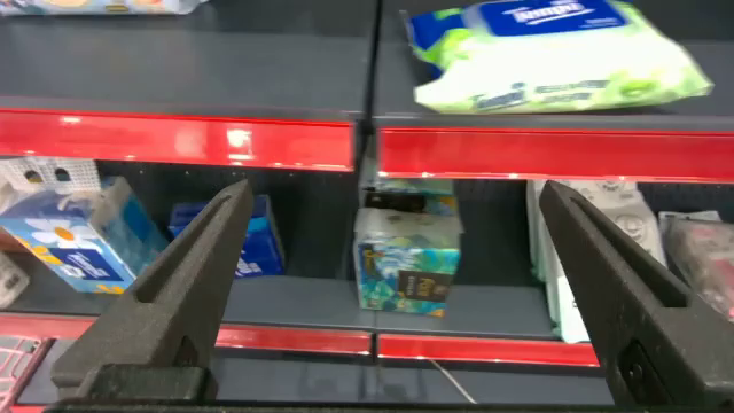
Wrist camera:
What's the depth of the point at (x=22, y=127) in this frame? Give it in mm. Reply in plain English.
Looks like 313 mm.
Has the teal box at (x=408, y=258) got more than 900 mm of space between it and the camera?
no
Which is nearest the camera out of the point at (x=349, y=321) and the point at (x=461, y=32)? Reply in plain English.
The point at (x=461, y=32) is closer.
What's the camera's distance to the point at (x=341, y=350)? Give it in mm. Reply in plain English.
It's 625 mm away.
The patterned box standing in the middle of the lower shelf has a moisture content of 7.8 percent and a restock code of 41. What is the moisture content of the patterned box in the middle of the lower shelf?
Its moisture content is 7.8 percent.
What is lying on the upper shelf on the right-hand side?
A soft plastic Tempo pack is lying on the upper right shelf.
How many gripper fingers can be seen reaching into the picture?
Two gripper fingers.
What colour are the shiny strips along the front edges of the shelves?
The strips are red.
